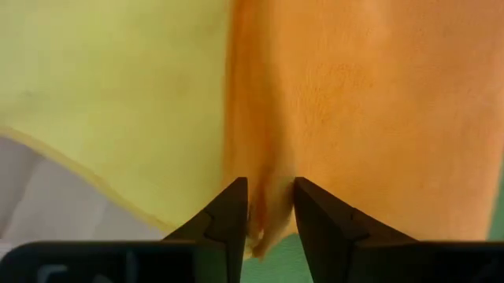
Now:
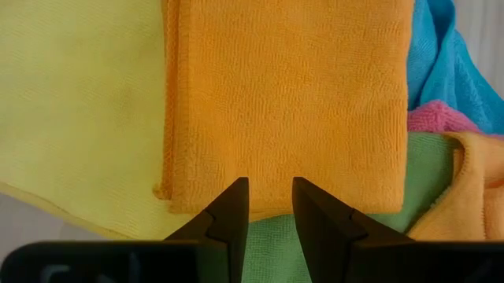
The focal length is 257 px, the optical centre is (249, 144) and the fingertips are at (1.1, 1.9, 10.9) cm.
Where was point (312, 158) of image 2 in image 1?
[372, 174]
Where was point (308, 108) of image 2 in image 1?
[372, 116]
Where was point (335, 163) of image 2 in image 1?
[400, 181]
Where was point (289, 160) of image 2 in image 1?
[345, 174]
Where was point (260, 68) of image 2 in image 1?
[325, 69]
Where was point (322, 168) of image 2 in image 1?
[383, 186]
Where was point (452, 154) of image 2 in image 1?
out of view
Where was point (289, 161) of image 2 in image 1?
[345, 175]
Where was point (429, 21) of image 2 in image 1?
out of view
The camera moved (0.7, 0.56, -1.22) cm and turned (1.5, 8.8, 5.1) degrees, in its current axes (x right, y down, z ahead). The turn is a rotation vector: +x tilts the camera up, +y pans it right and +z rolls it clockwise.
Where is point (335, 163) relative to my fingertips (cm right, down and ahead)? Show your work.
Match in image 1: (400, 181)
Lens distortion: small
Without the rotation = (400, 181) rotated by (-1.5, -8.8, -5.1) degrees = (354, 174)
Disparity in x = 354 − 335 = 19 px
Pixels from centre = 354 − 249 = 105 px
Depth = (focal length × move right − pixels from centre × move ahead) / disparity = (257 × 0.7 − 105 × (-1.22)) / 19 = (179.9 − (-128.1)) / 19 = 308 / 19 = 16.2 cm
Right of the camera = (x − centre x) × depth / focal length = (335 − 249) × 16.2 / 257 = 5.4 cm
Down from the camera = (y − centre y) × depth / focal length = (163 − 144) × 16.2 / 257 = 1.2 cm
Offset = (right, down, depth) − fingertips = (5.4, 1.2, 16.2) − (1.1, 1.9, 10.9) = (4.3, -0.7, 5.3) cm
Would closing now pinch that exact spot? no
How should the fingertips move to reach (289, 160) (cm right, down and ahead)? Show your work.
Match in image 1: (345, 174)
Lens distortion: small
Without the rotation = (345, 174) rotated by (-1.5, -8.8, -5.1) degrees = (305, 173)
Disparity in x = 305 − 289 = 16 px
Pixels from centre = 305 − 249 = 56 px
Depth = (focal length × move right − pixels from centre × move ahead) / disparity = (257 × 0.7 − 56 × (-1.22)) / 16 = (179.9 − (-68.32)) / 16 = 248.22 / 16 = 15.5 cm
Right of the camera = (x − centre x) × depth / focal length = (289 − 249) × 15.5 / 257 = 2.4 cm
Down from the camera = (y − centre y) × depth / focal length = (160 − 144) × 15.5 / 257 = 1.0 cm
Offset = (right, down, depth) − fingertips = (2.4, 1.0, 15.5) − (1.1, 1.9, 10.9) = (1.3, -0.9, 4.6) cm
Would closing now pinch that exact spot? no
